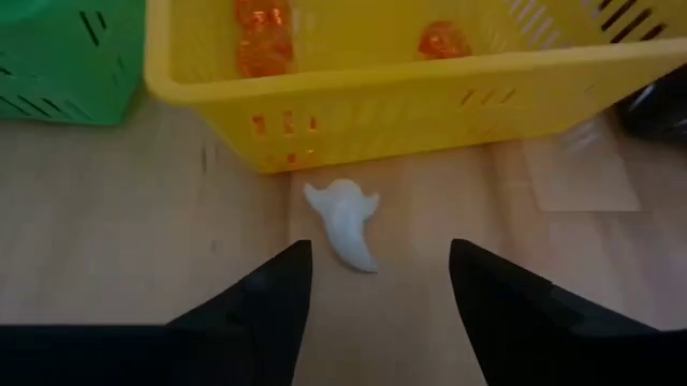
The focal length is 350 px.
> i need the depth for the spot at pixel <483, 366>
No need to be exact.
Depth: 0.09 meters.
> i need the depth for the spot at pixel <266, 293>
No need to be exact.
Depth: 0.07 meters.
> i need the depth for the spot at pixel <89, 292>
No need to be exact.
Depth: 0.10 meters.
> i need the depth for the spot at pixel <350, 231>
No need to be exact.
Depth: 0.11 meters.
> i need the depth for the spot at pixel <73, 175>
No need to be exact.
Depth: 0.12 meters.
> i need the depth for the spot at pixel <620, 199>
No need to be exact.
Depth: 0.14 meters.
